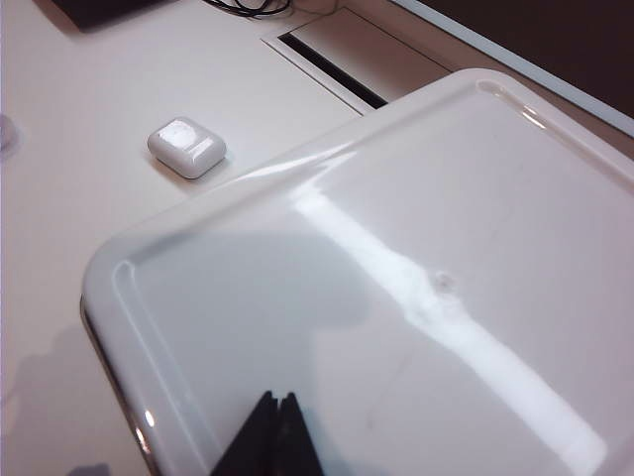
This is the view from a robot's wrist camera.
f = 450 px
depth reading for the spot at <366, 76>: 42.6 centimeters
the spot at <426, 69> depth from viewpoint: 43.2 centimeters
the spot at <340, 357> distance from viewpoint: 11.5 centimeters
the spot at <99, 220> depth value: 33.1 centimeters
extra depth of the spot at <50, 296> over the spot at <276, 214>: 15.8 centimeters
